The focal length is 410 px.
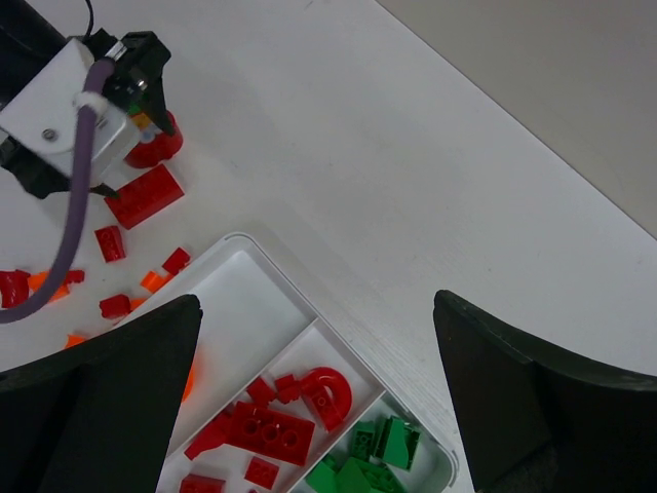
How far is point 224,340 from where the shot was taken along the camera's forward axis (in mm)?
359

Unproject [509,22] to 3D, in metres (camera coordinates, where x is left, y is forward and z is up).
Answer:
(-0.168, 0.376, 0.213)

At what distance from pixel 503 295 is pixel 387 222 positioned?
0.14 meters

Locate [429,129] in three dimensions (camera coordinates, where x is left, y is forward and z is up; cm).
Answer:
(-10.9, 44.4, 13.1)

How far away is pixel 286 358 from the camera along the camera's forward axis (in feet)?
1.17

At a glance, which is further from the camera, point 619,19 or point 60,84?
point 619,19

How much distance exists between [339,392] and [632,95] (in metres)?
0.35

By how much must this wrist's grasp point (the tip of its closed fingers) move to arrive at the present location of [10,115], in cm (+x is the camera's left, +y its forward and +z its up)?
(14.1, 3.4, 8.0)

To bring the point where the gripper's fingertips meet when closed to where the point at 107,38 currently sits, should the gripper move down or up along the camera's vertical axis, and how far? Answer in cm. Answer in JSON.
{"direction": "up", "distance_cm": 14.3}

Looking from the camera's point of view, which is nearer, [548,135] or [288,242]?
[288,242]

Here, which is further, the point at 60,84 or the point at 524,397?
the point at 60,84

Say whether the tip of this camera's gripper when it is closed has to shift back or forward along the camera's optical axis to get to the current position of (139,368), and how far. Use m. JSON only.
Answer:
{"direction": "back", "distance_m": 0.047}

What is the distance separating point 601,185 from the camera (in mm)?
430

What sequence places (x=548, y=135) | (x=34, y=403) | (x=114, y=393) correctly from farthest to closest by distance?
(x=548, y=135) → (x=114, y=393) → (x=34, y=403)

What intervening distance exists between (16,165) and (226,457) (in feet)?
0.86

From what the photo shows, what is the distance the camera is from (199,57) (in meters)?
0.45

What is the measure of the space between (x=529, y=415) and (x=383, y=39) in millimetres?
485

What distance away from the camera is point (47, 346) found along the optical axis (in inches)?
13.80

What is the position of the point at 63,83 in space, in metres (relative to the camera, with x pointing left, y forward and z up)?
(0.125, 0.187, 0.077)

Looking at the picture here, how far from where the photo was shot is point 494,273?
40.4 cm

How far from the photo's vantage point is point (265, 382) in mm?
343

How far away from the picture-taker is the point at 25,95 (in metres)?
0.18

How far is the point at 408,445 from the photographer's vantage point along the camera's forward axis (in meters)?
0.32

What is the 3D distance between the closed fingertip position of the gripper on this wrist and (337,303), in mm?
236

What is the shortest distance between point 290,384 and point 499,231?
258 millimetres

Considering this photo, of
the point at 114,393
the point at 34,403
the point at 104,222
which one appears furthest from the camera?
the point at 104,222

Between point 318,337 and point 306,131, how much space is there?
21.5 centimetres
